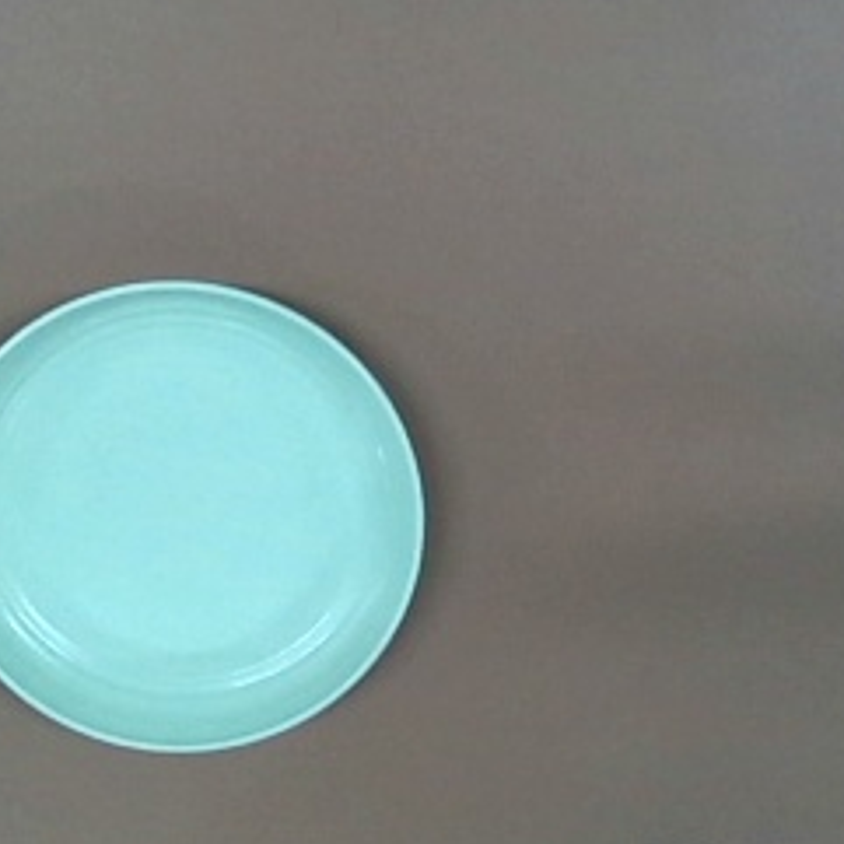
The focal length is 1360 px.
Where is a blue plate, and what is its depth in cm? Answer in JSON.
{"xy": [176, 485], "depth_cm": 56.0}
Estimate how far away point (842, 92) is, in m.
0.536
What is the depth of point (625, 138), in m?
0.537
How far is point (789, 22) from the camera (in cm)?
52.9
